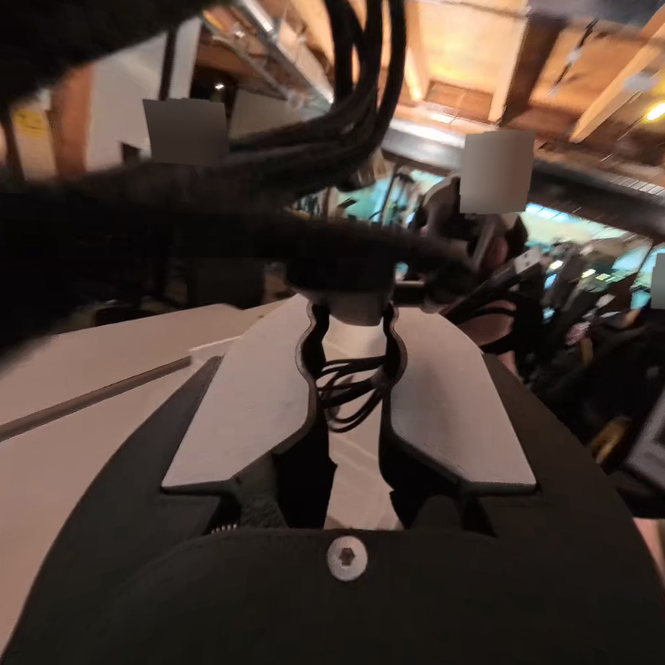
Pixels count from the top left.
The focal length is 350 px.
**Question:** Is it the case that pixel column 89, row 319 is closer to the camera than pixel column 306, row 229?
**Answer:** no

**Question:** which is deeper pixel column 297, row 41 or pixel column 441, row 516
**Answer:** pixel column 297, row 41

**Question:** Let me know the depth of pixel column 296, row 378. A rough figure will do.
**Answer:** about 9 cm

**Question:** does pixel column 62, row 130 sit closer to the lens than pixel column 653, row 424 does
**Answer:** no

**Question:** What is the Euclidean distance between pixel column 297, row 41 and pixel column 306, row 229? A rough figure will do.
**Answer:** about 576 cm

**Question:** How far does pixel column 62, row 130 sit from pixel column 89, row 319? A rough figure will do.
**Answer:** about 138 cm

